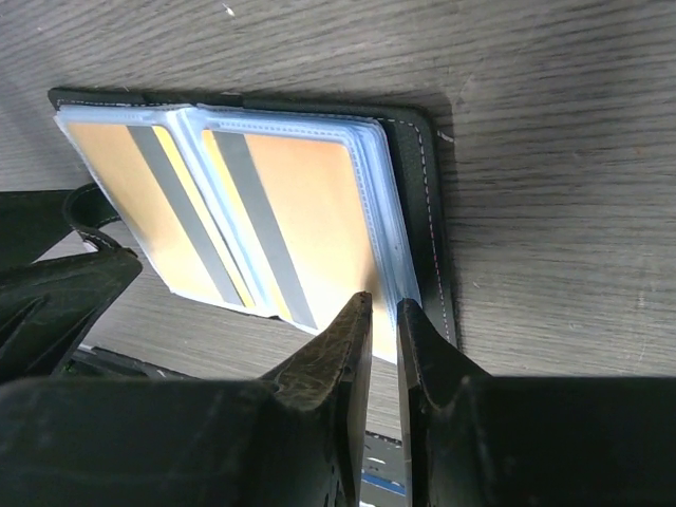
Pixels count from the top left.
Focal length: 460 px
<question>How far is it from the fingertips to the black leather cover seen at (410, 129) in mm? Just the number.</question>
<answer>61</answer>
